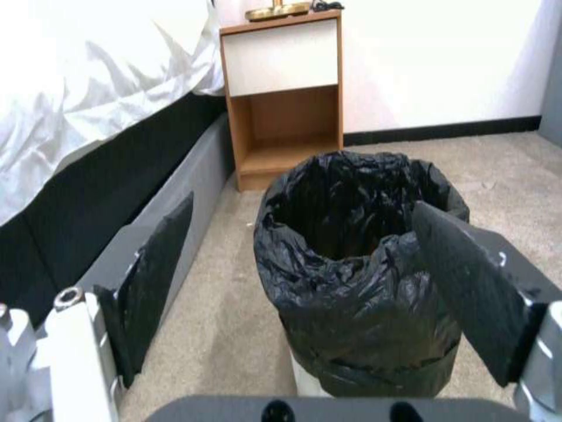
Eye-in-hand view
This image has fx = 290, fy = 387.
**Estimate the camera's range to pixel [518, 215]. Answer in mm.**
Pixel [518, 215] sits about 805 mm away.

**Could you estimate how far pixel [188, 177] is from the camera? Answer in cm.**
The camera is 79.8 cm from pixel [188, 177].

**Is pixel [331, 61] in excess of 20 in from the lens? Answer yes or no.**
yes

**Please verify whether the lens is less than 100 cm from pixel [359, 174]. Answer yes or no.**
yes

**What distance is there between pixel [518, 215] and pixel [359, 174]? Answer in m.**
Looks like 0.634 m.

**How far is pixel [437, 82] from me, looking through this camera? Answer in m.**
Estimated at 1.186 m.

